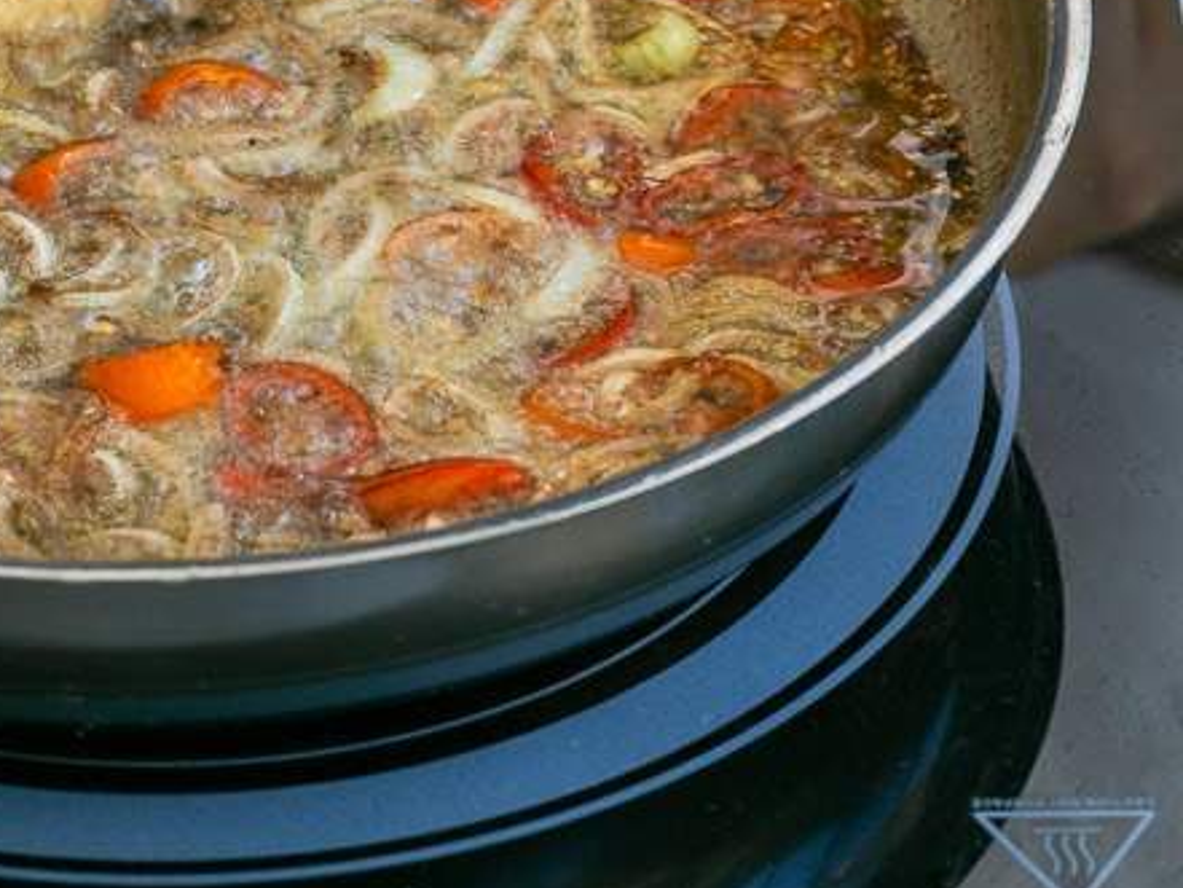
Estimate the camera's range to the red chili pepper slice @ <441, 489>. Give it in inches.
27.6
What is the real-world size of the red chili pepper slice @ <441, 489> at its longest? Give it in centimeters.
2.2
